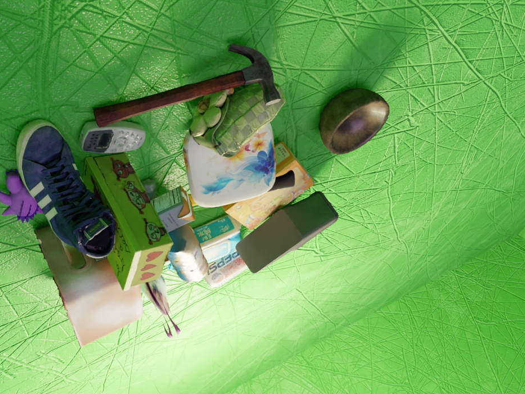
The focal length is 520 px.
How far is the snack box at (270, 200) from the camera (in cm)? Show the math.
Opposite edges: (229, 216), (298, 161)
Actual span across the view ≈ 20.4 cm
Span in the image = sqrt((298 - 229)^2 + (216 - 161)^2) = 88 px
Distance = focal length * actual span / span in the image = 520 * 20.4 / 88 = 120.5 cm
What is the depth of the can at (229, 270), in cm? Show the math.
Opposite edges: (205, 281), (242, 259)
Actual span across the view ≈ 11.9 cm
Span in the image = sqrt((242 - 205)^2 + (281 - 259)^2) = 43 px
Distance = focal length * actual span / span in the image = 520 * 11.9 / 43 = 143.9 cm
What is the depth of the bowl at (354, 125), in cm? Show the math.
Opposite edges: (323, 143), (382, 97)
Actual span across the view ≈ 16.8 cm
Span in the image = sqrt((382 - 323)^2 + (143 - 97)^2) = 75 px
Distance = focal length * actual span / span in the image = 520 * 16.8 / 75 = 116.5 cm
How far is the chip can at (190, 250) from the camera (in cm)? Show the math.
Opposite edges: (175, 229), (198, 281)
Actual span across the view ≈ 12.5 cm
Span in the image = sqrt((198 - 175)^2 + (281 - 229)^2) = 57 px
Distance = focal length * actual span / span in the image = 520 * 12.5 / 57 = 114.0 cm
